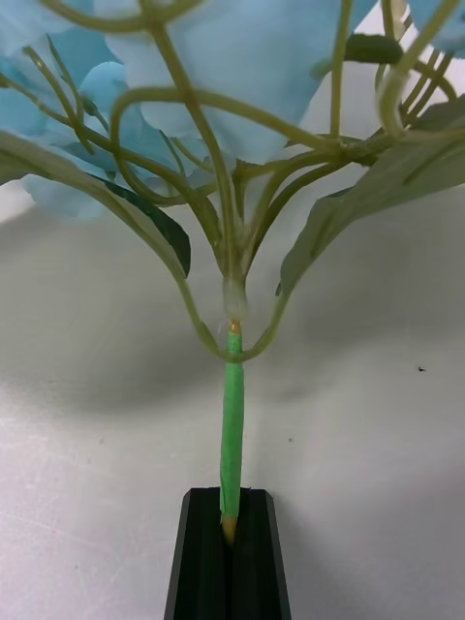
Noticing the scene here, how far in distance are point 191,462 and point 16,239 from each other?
92 mm

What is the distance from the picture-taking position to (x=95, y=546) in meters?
0.106

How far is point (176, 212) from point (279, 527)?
10.0cm

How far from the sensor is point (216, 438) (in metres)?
0.111

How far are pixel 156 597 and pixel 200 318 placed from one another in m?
0.078

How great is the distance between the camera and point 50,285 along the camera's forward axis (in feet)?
0.400

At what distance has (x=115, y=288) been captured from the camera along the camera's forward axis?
12.1 cm

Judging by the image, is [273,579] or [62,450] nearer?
[273,579]

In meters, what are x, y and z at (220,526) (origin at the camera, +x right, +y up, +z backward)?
(-0.002, -0.051, -0.088)

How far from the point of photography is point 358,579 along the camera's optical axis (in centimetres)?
10.2

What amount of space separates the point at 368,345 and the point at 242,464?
0.051 metres

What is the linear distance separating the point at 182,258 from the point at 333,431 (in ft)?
0.228

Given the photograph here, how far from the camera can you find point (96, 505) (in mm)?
109

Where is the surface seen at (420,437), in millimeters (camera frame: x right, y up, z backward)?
(54, -36, -108)

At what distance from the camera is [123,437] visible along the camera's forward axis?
0.112 metres

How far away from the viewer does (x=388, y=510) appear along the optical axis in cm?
10.5

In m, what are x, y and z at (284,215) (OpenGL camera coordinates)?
(0.017, 0.031, -0.123)

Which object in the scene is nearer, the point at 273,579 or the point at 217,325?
the point at 273,579

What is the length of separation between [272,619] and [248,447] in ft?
0.147

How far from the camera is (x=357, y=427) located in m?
0.109

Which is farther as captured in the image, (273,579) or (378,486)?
(378,486)
